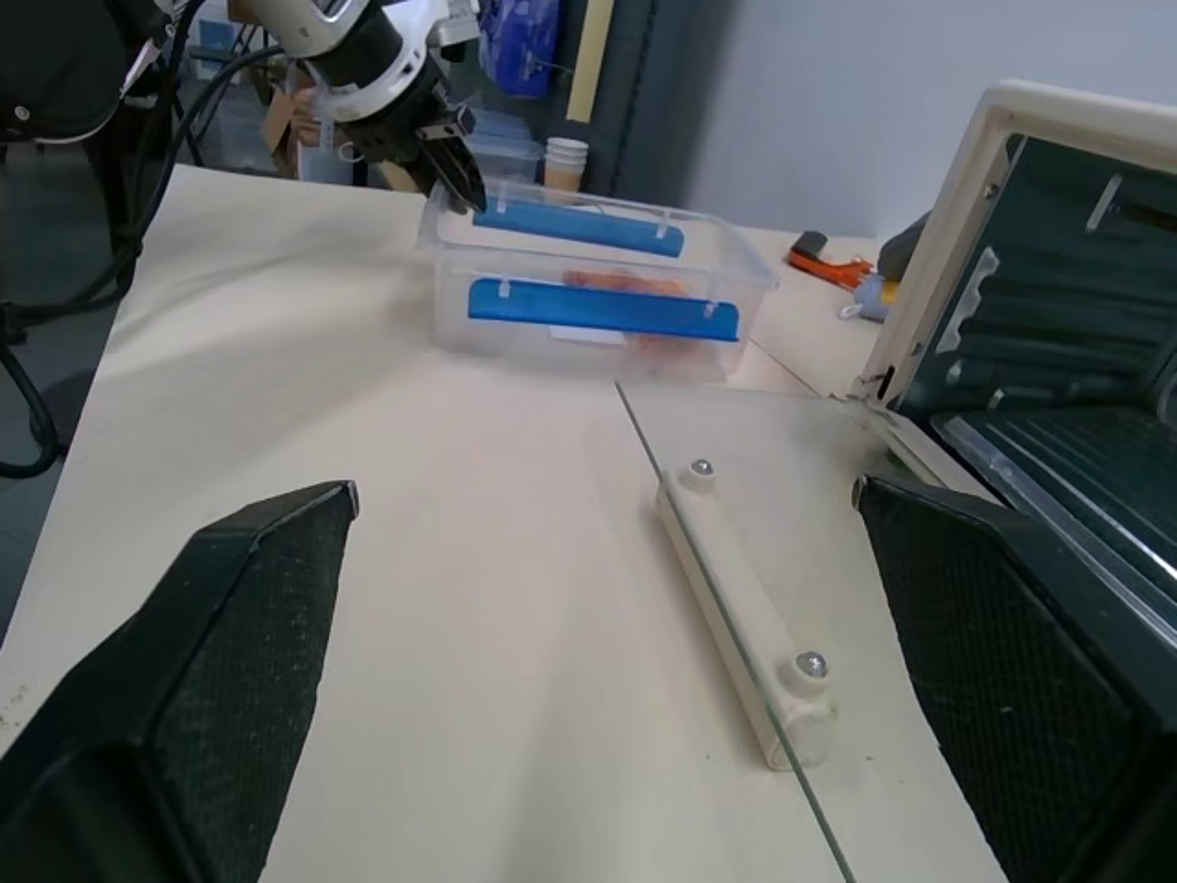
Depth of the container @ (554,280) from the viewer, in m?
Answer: 0.384 metres
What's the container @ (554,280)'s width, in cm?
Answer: 18.2 centimetres
